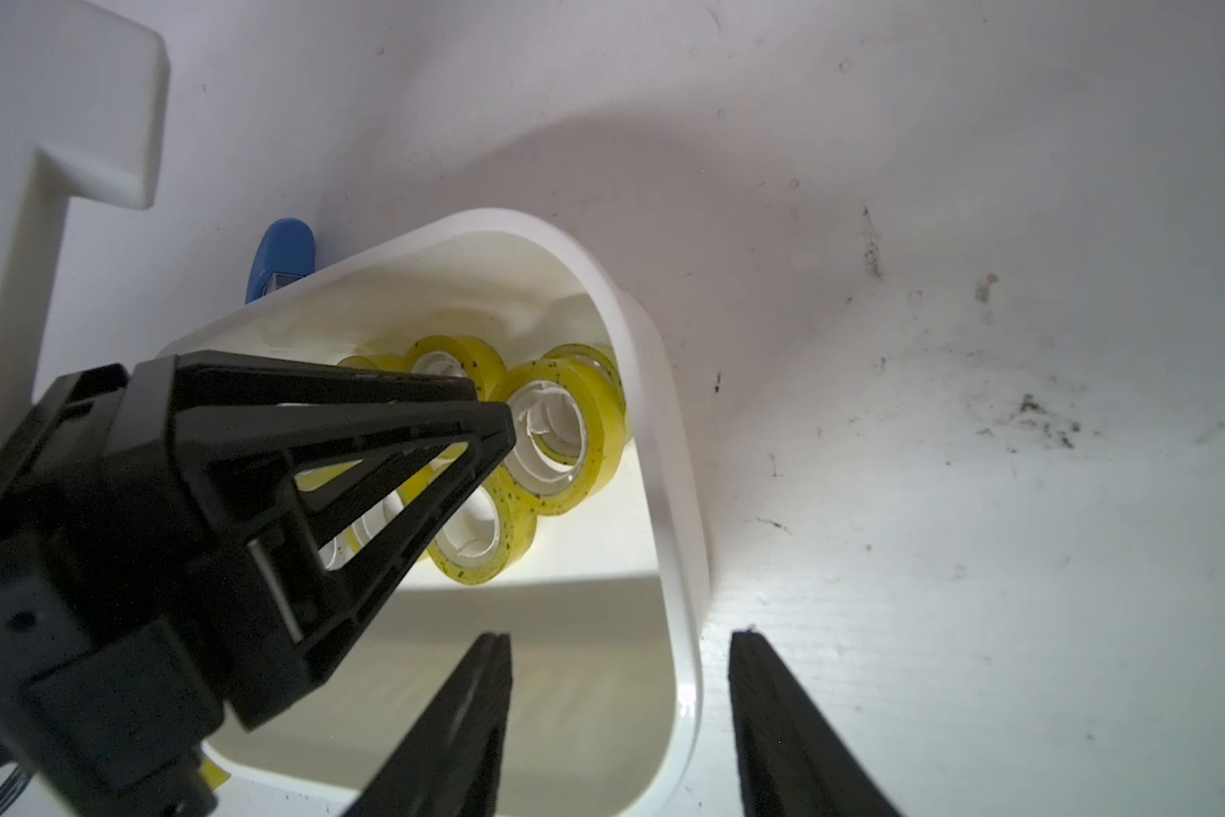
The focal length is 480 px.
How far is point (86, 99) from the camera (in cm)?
10.9
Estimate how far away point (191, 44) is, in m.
0.296
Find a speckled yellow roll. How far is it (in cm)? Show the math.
Pixel: (553, 488)
Edges: (556, 359), (562, 513)
Size in pixels = √((562 − 556)² + (513 − 359)²) = 154 px
Actual size ≈ 5.0 cm
Distance from the camera = focal length × actual size / size in pixels = 480 × 5.0 / 154 = 15.6 cm
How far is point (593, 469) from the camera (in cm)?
15.9
